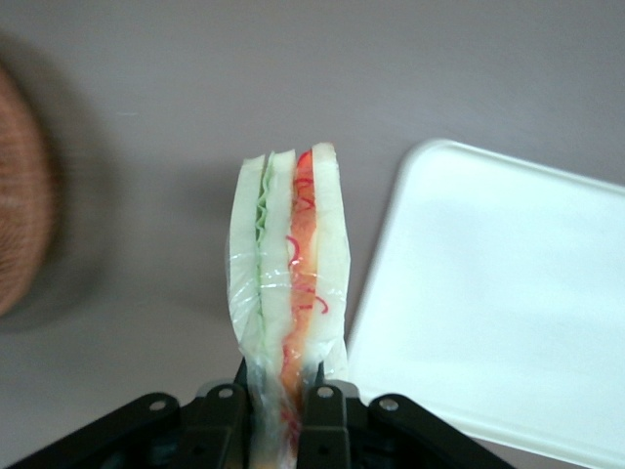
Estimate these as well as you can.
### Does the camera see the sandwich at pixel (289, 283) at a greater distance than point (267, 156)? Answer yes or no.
no

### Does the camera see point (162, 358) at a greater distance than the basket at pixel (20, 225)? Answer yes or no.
yes

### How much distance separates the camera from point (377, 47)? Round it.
32 centimeters

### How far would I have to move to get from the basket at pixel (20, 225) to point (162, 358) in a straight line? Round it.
18 centimeters

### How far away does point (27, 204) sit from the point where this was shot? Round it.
31 centimeters

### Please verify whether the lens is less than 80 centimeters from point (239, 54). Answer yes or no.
yes

